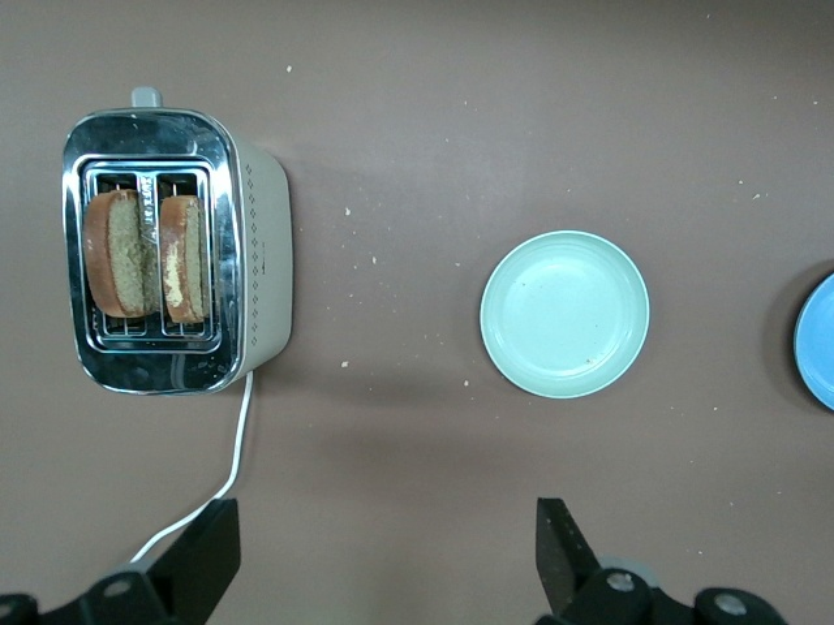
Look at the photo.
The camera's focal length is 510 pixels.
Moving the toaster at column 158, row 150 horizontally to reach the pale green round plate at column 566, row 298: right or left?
right
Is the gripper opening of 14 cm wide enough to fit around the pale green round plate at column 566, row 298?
nope
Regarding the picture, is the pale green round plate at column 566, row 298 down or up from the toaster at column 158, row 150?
down
